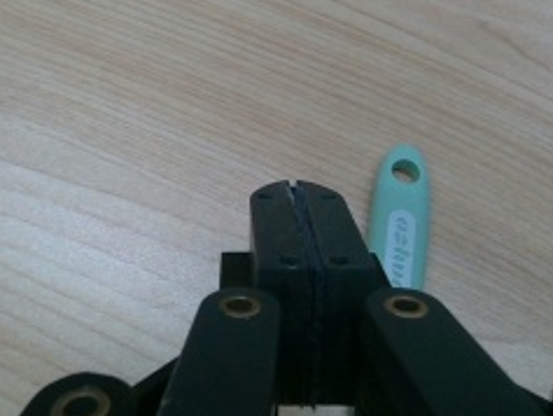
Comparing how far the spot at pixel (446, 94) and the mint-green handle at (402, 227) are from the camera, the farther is the spot at pixel (446, 94).
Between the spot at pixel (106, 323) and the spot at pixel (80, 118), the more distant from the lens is the spot at pixel (80, 118).
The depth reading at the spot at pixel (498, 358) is 13 centimeters.
